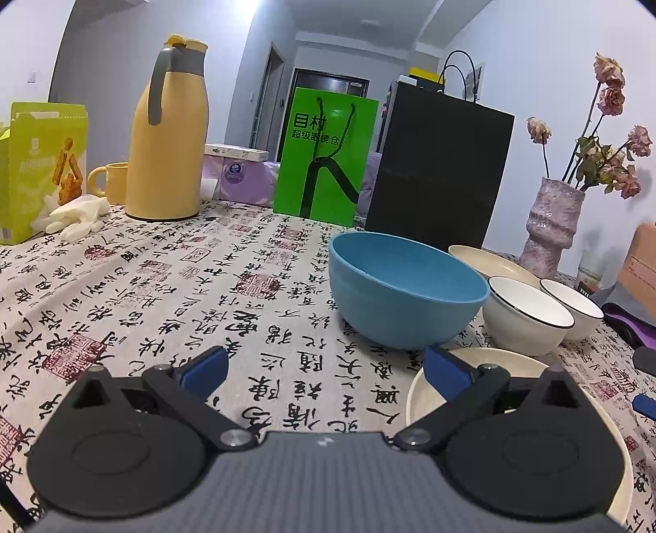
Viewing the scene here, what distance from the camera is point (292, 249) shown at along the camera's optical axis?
1.480 ft

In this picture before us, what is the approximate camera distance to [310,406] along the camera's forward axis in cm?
18.6

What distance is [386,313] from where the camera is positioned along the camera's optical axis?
8.57 inches

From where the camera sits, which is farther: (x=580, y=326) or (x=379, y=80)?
(x=379, y=80)

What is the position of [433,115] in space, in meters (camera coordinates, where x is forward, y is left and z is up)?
(0.541, -0.219, 0.321)

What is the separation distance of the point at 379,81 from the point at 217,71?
290.3 cm

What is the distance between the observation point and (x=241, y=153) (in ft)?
1.986

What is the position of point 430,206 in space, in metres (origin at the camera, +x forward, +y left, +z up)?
(0.599, -0.215, 0.139)

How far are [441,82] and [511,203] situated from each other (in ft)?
7.356

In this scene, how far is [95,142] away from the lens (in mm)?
2521

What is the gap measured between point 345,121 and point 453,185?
0.256 meters

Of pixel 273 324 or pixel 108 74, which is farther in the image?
pixel 108 74

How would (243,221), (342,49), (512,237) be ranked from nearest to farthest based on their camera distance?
(243,221), (512,237), (342,49)

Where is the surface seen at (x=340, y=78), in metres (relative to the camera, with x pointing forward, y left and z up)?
(4.216, -0.227, 3.126)

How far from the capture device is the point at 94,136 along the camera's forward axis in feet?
8.186

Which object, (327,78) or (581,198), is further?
(327,78)

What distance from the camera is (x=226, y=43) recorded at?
86.18 inches

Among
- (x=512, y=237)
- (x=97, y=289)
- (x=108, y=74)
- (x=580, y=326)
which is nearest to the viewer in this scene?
(x=97, y=289)

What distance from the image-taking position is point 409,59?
11.145 feet

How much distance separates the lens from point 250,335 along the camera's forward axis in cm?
23.9

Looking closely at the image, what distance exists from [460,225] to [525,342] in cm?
39.4

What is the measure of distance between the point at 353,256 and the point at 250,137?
3.573 m

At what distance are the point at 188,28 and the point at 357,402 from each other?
345.7 cm
